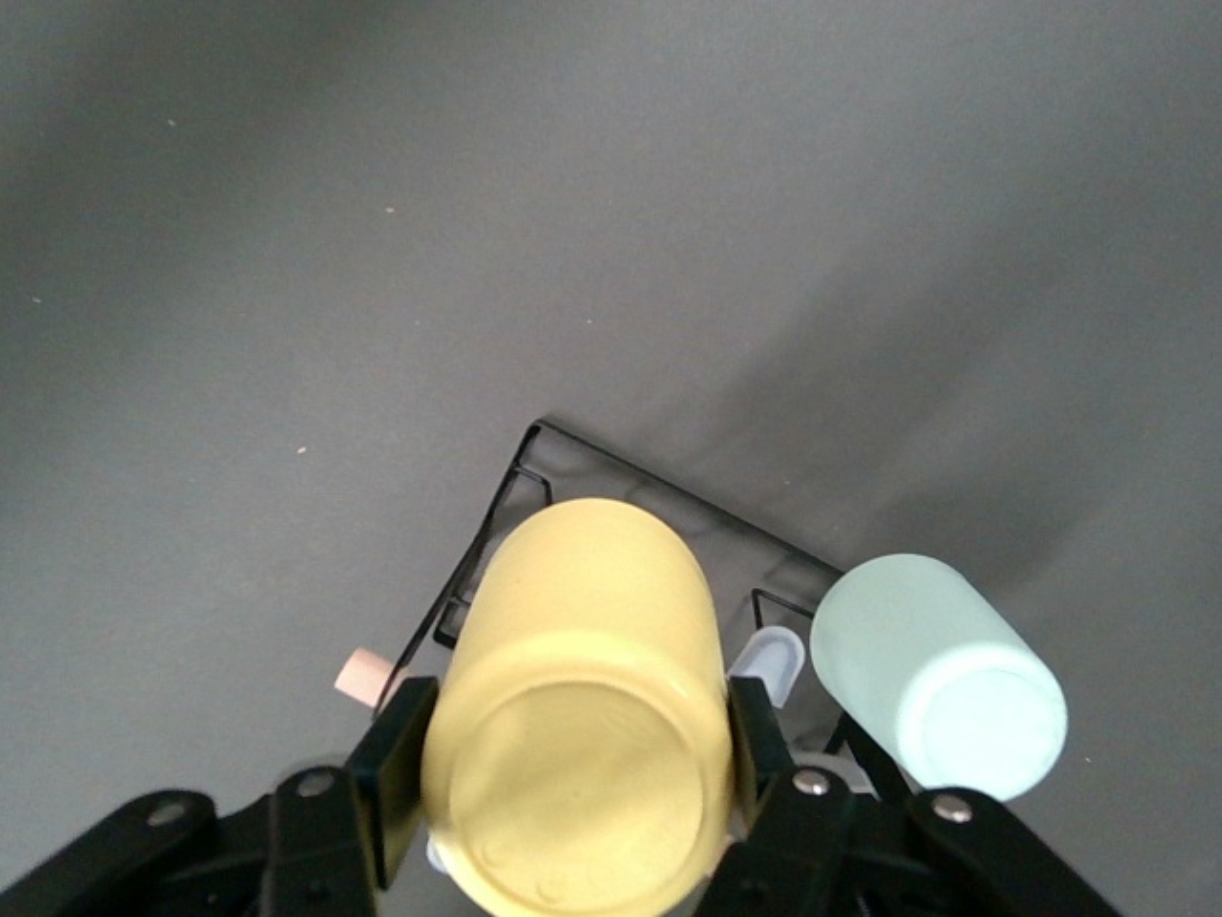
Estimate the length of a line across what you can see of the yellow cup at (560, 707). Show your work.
Real span ≈ 5.5 cm
Opposite edges: (438, 707), (724, 707)
Span in the image = 724 − 438 = 286 px
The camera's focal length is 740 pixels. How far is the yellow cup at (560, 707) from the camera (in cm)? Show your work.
Distance from the camera = focal length × real span ÷ span in the image = 740 × 5.5 ÷ 286 = 14.2 cm
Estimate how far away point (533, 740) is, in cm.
14.0
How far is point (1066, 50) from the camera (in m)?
0.35
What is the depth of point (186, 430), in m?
0.38
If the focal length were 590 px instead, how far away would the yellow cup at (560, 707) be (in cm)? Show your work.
Distance from the camera = focal length × real span ÷ span in the image = 590 × 5.5 ÷ 286 = 11.3 cm
